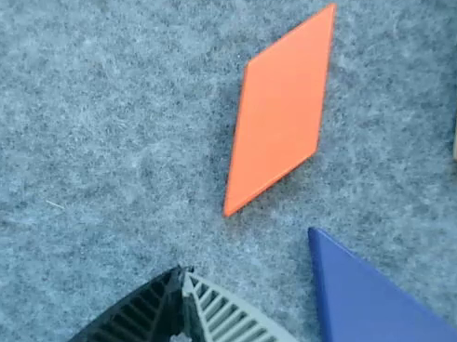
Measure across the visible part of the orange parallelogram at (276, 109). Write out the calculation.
Actual span ≈ 2.5 cm
Edge pixels: (239, 104), (321, 116)
Span in pixels = √((321 - 239)² + (116 - 104)²) = 83 px
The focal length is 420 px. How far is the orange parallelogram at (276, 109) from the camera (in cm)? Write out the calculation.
Distance from the camera = focal length · actual span / span in pixels = 420 · 2.5 / 83 = 12.7 cm
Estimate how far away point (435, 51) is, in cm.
13.6
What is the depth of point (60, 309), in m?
0.131
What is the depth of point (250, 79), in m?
0.127
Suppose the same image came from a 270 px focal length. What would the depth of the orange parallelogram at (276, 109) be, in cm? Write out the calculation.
Distance from the camera = focal length · actual span / span in pixels = 270 · 2.5 / 83 = 8.1 cm
